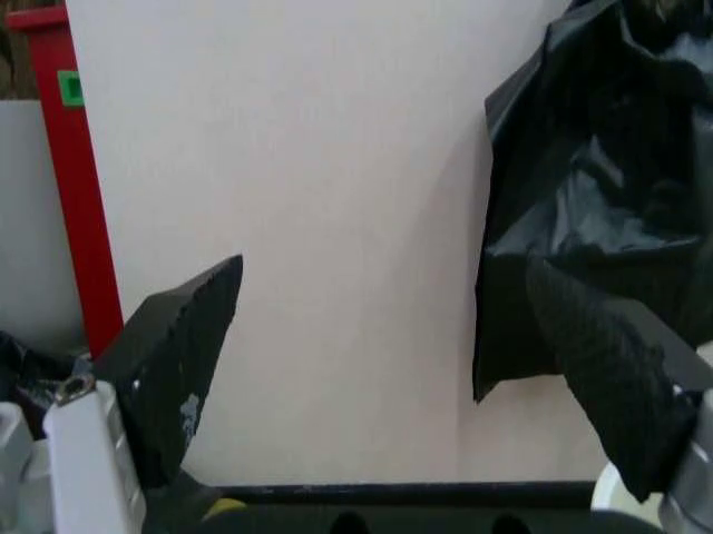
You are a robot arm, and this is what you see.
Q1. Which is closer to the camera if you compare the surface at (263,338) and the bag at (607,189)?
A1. Should be the bag at (607,189).

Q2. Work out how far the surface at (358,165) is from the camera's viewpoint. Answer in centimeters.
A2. Depth: 45.3 centimeters.

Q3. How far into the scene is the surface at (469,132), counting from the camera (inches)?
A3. It's roughly 17.5 inches from the lens.

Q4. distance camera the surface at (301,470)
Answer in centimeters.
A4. Estimated at 58.9 centimeters.

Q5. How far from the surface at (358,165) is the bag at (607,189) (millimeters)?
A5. Around 281 millimeters.

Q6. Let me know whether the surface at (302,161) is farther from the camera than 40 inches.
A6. No.

